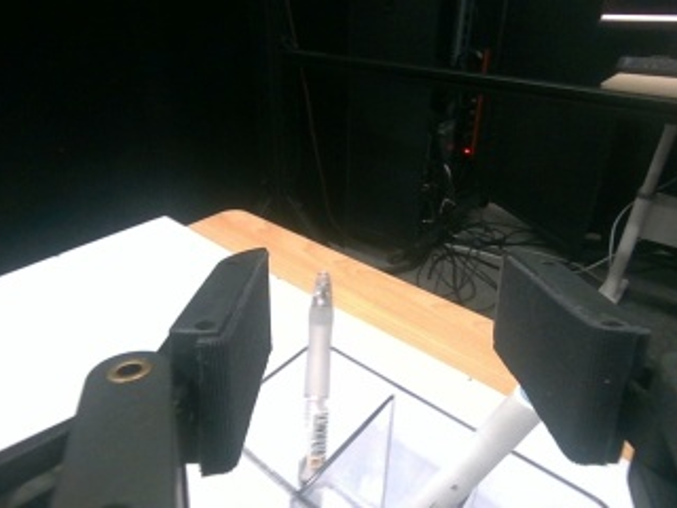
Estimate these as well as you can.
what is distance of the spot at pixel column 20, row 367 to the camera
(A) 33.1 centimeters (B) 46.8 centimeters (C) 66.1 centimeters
(A)

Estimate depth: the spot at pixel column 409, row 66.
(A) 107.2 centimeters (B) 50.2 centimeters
(A)

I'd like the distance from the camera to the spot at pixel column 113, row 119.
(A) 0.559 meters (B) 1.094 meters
(B)

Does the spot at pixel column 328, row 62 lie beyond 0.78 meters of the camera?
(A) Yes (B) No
(A)

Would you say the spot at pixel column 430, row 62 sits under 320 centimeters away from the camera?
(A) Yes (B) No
(A)

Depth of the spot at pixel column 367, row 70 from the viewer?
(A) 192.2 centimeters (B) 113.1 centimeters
(B)

